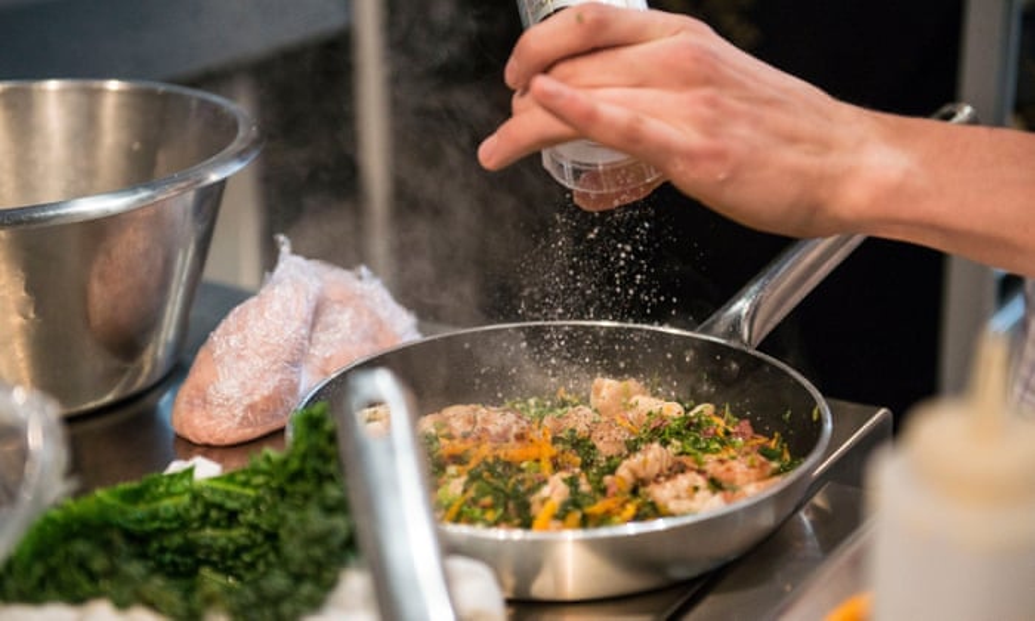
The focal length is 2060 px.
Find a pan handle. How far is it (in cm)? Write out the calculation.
Pixel: (796, 272)
Edge pixels: (719, 337), (970, 107)
Size in pixels = √((970 − 719)² + (337 − 107)²) = 340 px
Physical size ≈ 18.5 cm
Distance from the camera = focal length × physical size / size in pixels = 2060 × 18.5 / 340 = 112.1 cm
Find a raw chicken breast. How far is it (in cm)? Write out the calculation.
Pixel: (284, 348)
Edge pixels: (175, 428), (376, 280)
Size in pixels = √((376 − 175)² + (428 − 280)²) = 250 px
Physical size ≈ 13.6 cm
Distance from the camera = focal length × physical size / size in pixels = 2060 × 13.6 / 250 = 112.1 cm
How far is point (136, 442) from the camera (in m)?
1.12
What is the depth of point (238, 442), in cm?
110.7
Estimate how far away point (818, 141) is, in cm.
96.1
